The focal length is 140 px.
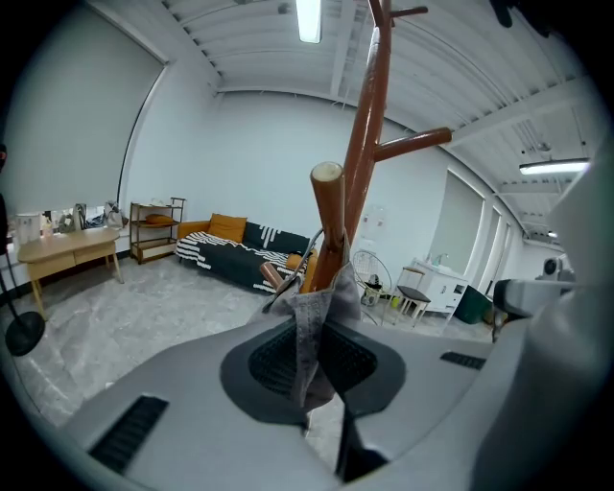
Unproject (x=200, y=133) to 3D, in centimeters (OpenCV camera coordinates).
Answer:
(-169.5, -178.4, 165.5)

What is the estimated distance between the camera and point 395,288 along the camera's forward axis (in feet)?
5.61

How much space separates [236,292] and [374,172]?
2293mm

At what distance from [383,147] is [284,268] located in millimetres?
1405

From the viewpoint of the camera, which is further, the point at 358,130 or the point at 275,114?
the point at 275,114

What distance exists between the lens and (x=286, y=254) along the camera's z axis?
1841mm

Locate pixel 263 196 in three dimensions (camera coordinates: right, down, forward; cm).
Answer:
(-60.2, -67.6, 188.5)

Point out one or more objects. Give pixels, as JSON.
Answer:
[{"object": "short low peg", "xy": [330, 222]}]

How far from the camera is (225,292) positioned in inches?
52.83

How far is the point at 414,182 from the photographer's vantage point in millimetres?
1778

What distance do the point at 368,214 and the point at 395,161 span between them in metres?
0.95

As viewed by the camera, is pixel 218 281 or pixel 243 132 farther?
pixel 243 132

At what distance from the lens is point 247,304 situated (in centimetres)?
129.8

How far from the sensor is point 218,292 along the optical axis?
51.55 inches

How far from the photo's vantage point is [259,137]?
5.644ft

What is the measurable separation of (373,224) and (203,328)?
2055mm

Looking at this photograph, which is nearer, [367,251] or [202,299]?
[202,299]

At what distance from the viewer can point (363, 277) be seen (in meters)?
1.73
